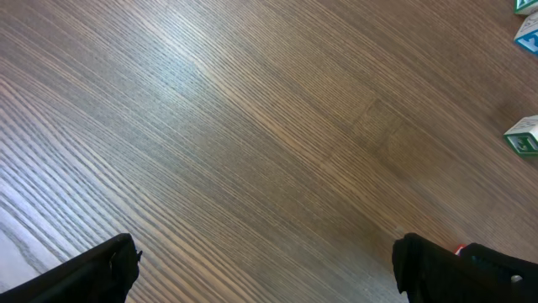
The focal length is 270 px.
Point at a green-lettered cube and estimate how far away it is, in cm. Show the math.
Location: (522, 135)
Endpoints: (520, 120), (520, 155)
Size in pixels = 155 − 120 = 35 px
Real size ≈ 3.7 cm
Depth = focal length × real size / size in pixels = 270 × 3.7 / 35 = 28.5 cm
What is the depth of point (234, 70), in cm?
27.4
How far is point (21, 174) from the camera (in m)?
0.256
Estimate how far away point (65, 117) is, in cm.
26.1
